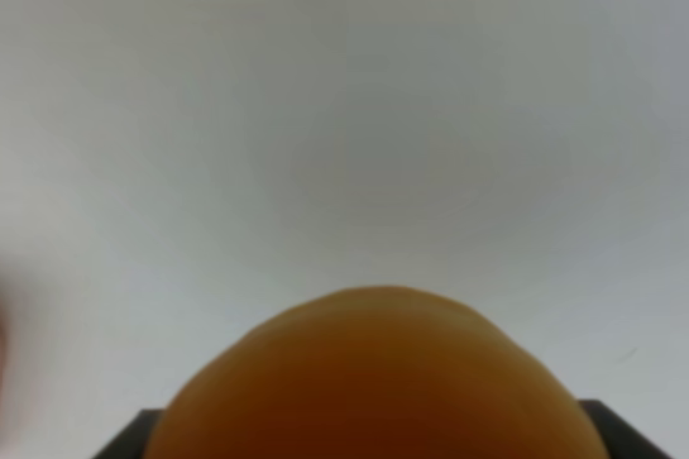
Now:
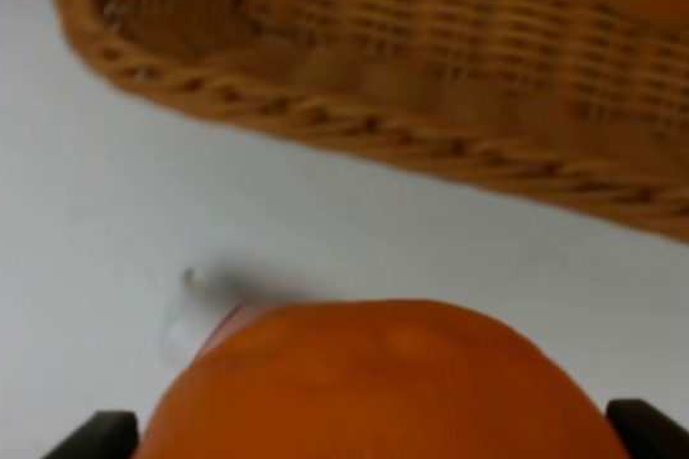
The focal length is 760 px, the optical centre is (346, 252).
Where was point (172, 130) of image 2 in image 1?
out of view
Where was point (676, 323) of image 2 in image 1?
[286, 54]
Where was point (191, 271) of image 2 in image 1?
out of view
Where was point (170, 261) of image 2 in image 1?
out of view
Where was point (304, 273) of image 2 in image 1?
out of view
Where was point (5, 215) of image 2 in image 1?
out of view
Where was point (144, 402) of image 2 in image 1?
out of view
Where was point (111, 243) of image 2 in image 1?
out of view
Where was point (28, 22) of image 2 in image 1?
out of view
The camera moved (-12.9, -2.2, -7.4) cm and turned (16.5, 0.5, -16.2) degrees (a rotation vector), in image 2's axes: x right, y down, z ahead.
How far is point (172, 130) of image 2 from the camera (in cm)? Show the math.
In image 1: out of view, so can't triangulate
Estimated depth ≈ 28.0 cm
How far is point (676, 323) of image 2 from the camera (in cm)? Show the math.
In image 1: (286, 54)
Lens distortion: small
Corrected for the turn = (286, 54) rotated by (-16.5, -0.5, 16.2) degrees = (307, 265)
Parallax in x = 307 − 676 = -369 px
Pixels from centre = 307 − 346 = -39 px
Depth = (focal length × move right − pixels from centre × move ahead) / parallax = (760 × (-12.9) − (-39) × (-7.4)) / (-369) = (-9804 − 288.6) / (-369) = -10092.6 / (-369) = 27.4 cm
